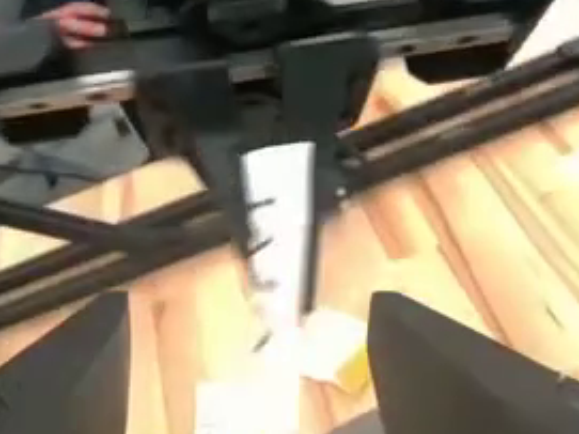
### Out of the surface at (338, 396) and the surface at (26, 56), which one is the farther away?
surface at (338, 396)

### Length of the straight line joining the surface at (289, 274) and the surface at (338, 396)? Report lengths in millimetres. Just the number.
399

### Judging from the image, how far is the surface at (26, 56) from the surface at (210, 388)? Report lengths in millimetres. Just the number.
450

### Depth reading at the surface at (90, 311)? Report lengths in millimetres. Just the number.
93

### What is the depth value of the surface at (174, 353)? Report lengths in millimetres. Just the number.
639

